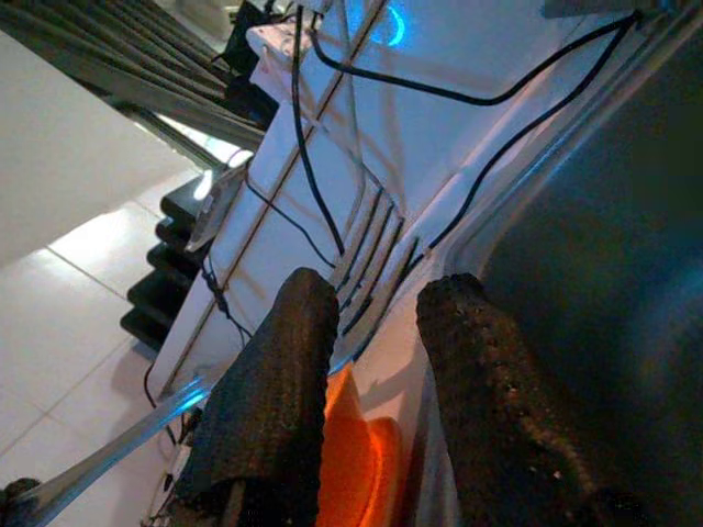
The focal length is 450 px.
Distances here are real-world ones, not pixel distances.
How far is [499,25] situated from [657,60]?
146mm

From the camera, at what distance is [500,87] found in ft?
1.420

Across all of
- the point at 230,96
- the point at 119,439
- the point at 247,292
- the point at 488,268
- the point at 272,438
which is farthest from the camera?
the point at 247,292

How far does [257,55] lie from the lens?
51.8 centimetres

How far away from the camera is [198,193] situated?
693mm

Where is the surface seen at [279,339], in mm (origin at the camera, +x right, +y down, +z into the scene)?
(-12, 14, 76)

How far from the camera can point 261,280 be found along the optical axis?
2.108ft

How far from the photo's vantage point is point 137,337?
855 millimetres

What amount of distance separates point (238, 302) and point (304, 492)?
648 mm

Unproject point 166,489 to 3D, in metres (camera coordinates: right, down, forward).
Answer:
(-0.295, 0.367, 0.693)

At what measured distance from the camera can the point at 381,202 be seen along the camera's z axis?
1.741ft

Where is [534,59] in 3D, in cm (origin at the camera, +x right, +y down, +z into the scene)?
(17.1, -18.6, 41.0)

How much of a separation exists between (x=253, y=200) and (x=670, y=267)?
1.425ft

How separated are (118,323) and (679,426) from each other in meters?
0.939

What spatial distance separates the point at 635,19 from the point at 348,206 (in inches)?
12.91

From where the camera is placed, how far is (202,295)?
662 millimetres

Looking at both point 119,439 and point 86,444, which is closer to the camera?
point 119,439

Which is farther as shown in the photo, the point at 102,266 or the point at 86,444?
the point at 102,266

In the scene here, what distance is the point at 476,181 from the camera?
1.544ft

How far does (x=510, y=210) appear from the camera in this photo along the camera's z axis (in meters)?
0.384

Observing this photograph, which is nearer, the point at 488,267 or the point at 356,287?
the point at 488,267

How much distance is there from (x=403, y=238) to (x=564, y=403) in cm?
48.3

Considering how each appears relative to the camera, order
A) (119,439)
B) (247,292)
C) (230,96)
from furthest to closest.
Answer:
(247,292), (230,96), (119,439)
